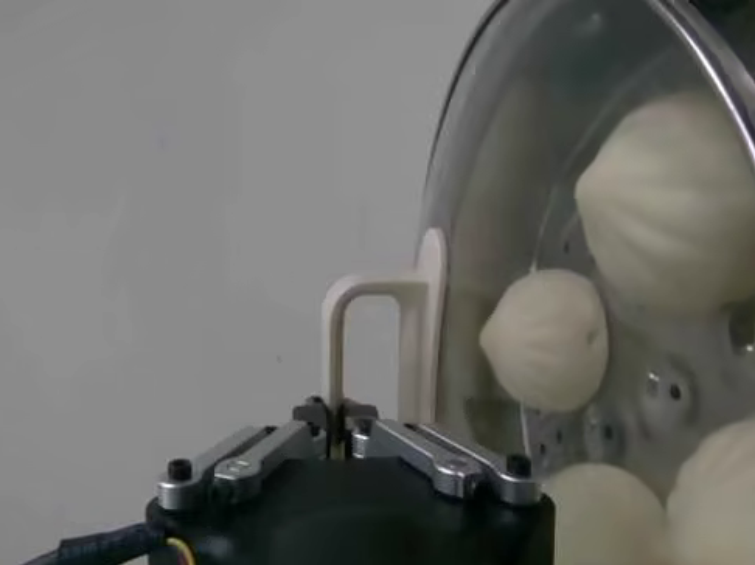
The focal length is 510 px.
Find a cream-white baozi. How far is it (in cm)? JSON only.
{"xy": [544, 334], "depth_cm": 25.6}
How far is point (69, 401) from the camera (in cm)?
58.3
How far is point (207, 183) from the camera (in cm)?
54.4
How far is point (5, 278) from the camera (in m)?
0.56
